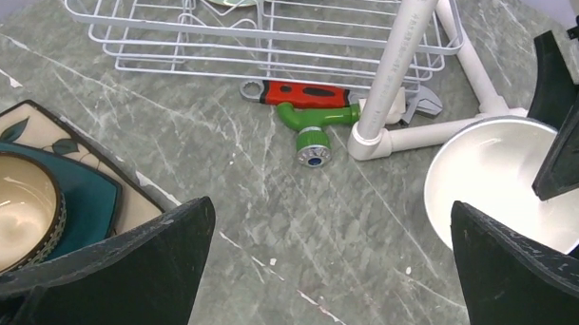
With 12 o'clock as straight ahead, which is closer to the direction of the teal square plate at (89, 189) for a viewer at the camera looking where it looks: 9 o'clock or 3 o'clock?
9 o'clock
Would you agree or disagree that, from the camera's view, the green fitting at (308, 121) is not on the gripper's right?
agree
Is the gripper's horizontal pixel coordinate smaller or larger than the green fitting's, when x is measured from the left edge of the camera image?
larger
